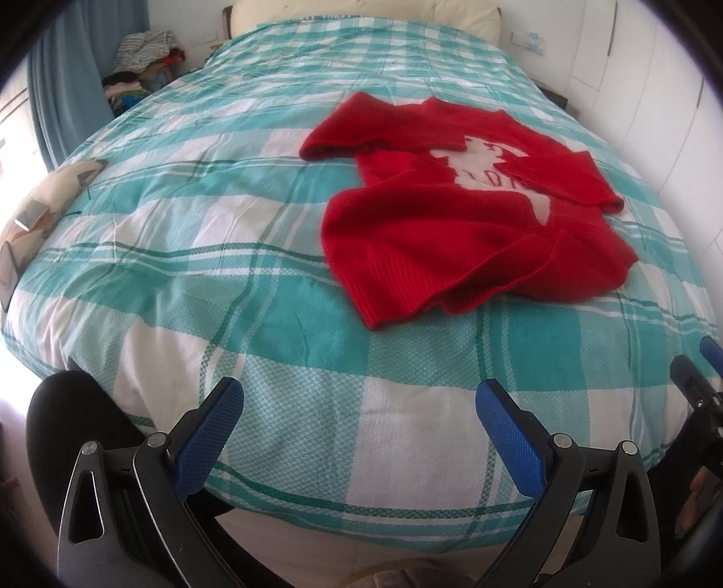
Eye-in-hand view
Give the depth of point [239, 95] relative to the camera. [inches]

About 18.5 inches

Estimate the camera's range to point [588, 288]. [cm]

About 18.2 centimetres

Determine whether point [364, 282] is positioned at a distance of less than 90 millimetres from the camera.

Nope

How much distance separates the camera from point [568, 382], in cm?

About 15.7 centimetres

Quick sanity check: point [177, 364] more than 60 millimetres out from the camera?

Yep

